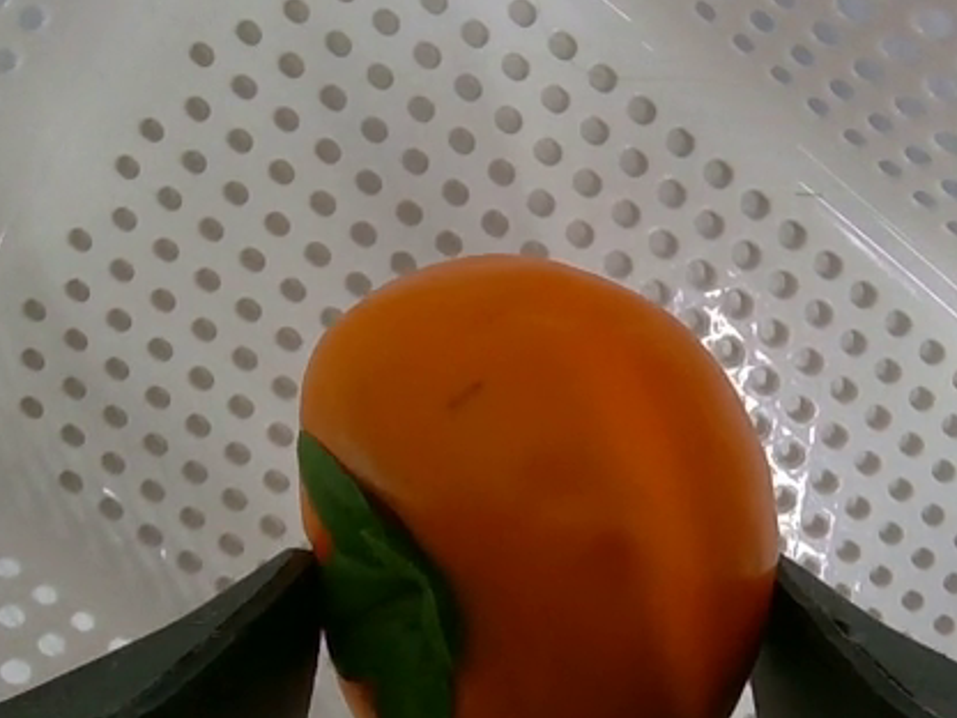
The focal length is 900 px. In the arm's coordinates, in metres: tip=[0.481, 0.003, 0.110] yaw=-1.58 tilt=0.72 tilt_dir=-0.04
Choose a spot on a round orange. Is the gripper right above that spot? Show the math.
Round orange: pixel (557, 507)
Going straight down, the gripper lands at: (534, 567)
Gap right in the image ≈ 0.003 m
Gap up in the image ≈ 0.017 m
Image right, in the arm's axes = (cos(yaw), sin(yaw)) = (cos(-1.58), sin(-1.58)) = (-0.009, -1.000)
Image up, in the arm's axes = (-sin(yaw), cos(yaw)) = (1.000, -0.009)
Move = gap right × image right + gap up × image up = 0.003 × (-0.009, -1.000) + 0.017 × (1.000, -0.009) = (0.017, -0.003) m
Goal = tip + move = (0.481, 0.003) + (0.017, -0.003) = (0.498, 0.000) m
Length of the move = √(0.017² + (-0.003)²) = 0.017 m
Lined up (within 0.02 m)? 0.017 < 0.02, so yes
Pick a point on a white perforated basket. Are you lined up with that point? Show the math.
White perforated basket: pixel (925, 323)
Going straight down, the gripper lands at: (534, 567)
Gap right in the image ≈ 0.101 m
Gap up in the image ≈ 0.039 m
Image right, in the arm's axes = (cos(yaw), sin(yaw)) = (cos(-1.58), sin(-1.58)) = (-0.009, -1.000)
Image up, in the arm's axes = (-sin(yaw), cos(yaw)) = (1.000, -0.009)
Move = gap right × image right + gap up × image up = 0.101 × (-0.009, -1.000) + 0.039 × (1.000, -0.009) = (0.038, -0.101) m
Goal = tip + move = (0.481, 0.003) + (0.038, -0.101) = (0.519, -0.098) m
Length of the move = √(0.038² + (-0.101)²) = 0.108 m
Lined up (within 0.02 m)? 0.108 ≥ 0.02, so no
